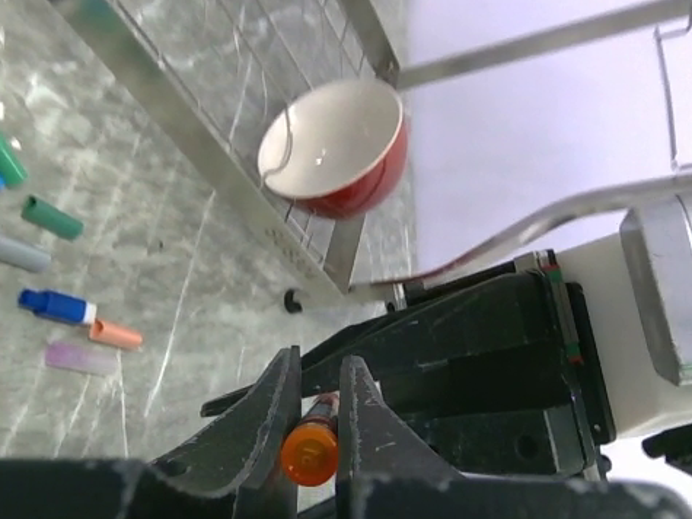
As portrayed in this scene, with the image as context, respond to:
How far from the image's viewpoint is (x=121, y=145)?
36.5cm

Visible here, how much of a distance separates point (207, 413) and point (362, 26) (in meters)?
0.467

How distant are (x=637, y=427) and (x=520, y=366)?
3.9 cm

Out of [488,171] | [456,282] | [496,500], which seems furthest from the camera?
[488,171]

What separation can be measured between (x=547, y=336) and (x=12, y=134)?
0.283 metres

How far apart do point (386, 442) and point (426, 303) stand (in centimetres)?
10.1

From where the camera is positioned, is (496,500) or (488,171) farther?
(488,171)

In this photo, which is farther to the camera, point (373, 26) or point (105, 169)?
point (373, 26)

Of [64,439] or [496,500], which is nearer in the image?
[496,500]

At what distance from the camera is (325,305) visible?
19.05 inches

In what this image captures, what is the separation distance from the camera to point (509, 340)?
0.543ft

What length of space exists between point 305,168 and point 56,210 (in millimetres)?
199

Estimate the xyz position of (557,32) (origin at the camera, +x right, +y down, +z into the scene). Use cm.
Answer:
(19.1, -20.3, 52.4)

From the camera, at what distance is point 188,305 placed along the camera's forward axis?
0.400 meters

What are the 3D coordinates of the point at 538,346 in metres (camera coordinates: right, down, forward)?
(0.057, 0.026, 0.168)

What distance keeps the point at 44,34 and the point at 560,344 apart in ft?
1.046

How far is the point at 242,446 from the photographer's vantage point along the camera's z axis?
0.272ft

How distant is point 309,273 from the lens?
0.443m

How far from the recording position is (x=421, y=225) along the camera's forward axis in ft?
2.845

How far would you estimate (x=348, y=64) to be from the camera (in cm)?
63.2

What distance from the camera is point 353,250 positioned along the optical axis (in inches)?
19.38

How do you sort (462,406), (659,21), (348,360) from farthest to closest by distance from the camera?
(659,21)
(462,406)
(348,360)

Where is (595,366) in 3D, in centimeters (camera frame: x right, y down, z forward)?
(7.6, 3.3, 17.1)
